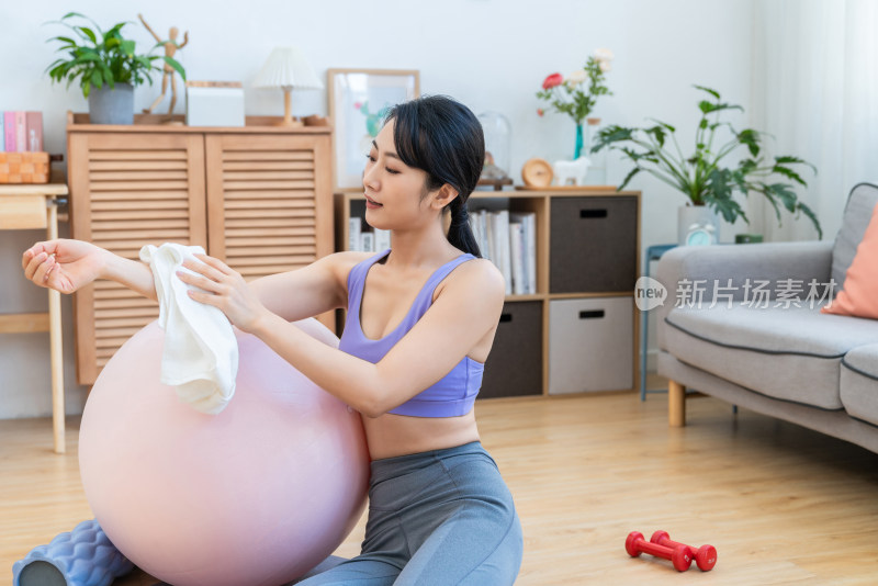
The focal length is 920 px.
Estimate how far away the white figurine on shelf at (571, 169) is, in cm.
371.3
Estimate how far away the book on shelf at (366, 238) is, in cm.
348.2
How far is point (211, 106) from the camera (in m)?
3.236
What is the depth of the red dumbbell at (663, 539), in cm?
195.1
